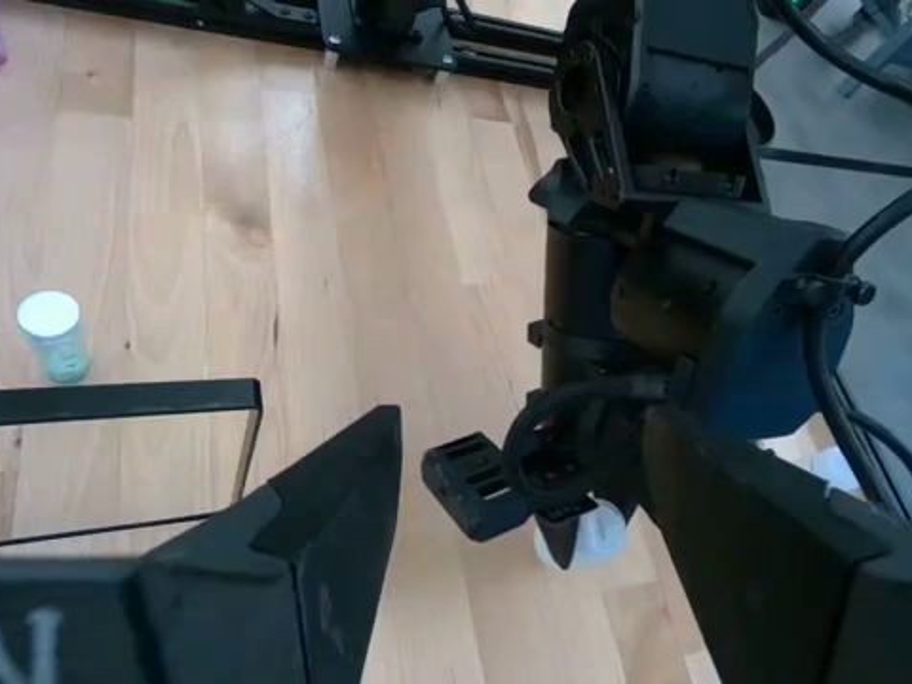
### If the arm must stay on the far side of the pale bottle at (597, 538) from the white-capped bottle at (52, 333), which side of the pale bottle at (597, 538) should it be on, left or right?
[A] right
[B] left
A

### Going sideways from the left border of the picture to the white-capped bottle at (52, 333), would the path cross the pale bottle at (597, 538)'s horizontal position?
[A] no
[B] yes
A

